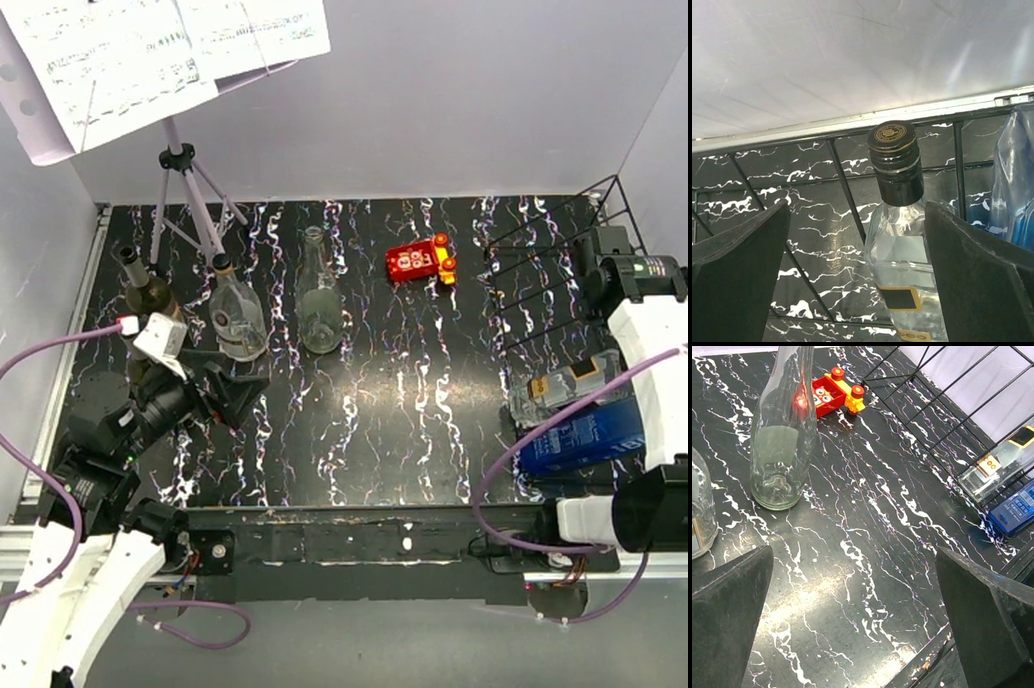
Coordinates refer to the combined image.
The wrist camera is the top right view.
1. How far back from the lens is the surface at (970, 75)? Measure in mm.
322 millimetres
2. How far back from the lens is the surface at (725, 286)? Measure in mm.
78 millimetres
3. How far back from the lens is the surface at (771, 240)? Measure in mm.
118 millimetres
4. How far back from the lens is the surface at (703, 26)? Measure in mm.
201 millimetres
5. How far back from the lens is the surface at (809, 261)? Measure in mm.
405 millimetres
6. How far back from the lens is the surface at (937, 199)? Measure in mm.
362 millimetres
